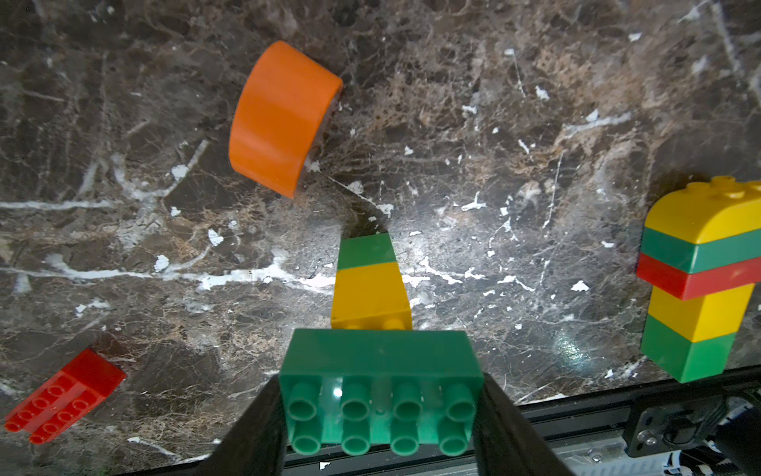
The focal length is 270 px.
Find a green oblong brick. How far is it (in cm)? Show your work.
Position in the image: (368, 250)
Endpoints: (339, 255), (392, 247)
Size in pixels = √((392 − 339)² + (255 − 247)²) = 54 px
Actual size ≈ 3.1 cm
Distance from the camera = focal length × actual size / size in pixels = 270 × 3.1 / 54 = 15.5 cm
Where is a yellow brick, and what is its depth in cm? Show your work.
Position in the image: (371, 303)
Endpoints: (333, 296), (406, 296)
Size in pixels = 406 − 333 = 73 px
Actual size ≈ 3.2 cm
Distance from the camera = focal length × actual size / size in pixels = 270 × 3.2 / 73 = 11.8 cm
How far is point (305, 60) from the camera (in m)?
0.12
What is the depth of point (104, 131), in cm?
13.9
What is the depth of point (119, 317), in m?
0.18
